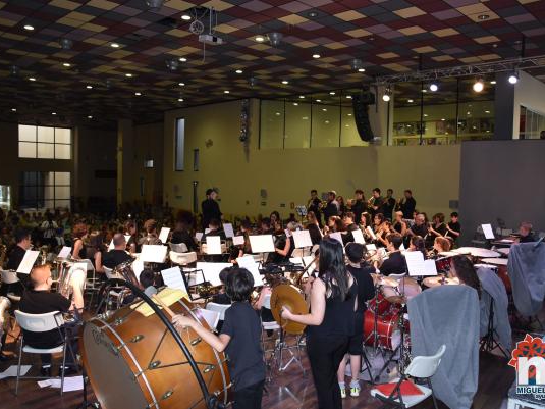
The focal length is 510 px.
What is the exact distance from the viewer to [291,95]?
18.9 metres

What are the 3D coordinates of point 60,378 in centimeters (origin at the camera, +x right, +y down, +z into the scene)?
(-231, 190, 562)

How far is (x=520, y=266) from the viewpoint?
680 centimetres

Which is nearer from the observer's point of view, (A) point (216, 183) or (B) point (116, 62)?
(B) point (116, 62)

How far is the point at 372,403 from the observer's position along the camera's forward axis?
5.09 m

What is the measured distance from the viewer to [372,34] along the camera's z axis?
10603 mm

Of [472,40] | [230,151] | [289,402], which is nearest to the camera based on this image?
[289,402]

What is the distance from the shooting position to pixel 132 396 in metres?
3.18

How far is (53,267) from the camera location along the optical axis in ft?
29.3

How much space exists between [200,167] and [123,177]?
29.0 ft

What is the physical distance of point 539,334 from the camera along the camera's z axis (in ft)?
23.4

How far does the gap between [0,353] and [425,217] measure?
28.7 ft

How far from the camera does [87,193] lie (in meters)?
32.7

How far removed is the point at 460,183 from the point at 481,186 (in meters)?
0.53

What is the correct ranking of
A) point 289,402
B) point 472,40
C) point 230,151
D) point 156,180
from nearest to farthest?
point 289,402
point 472,40
point 230,151
point 156,180

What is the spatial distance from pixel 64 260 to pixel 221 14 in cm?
523

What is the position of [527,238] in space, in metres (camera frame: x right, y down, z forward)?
(4.56, 0.60, 9.06)

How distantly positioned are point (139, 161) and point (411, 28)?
2202 centimetres

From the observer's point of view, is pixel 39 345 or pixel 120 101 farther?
pixel 120 101

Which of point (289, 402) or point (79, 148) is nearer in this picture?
point (289, 402)

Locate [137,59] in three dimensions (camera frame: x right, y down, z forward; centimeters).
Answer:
(-358, -383, 1358)

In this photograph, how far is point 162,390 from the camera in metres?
3.13

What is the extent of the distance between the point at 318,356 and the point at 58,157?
3149 cm
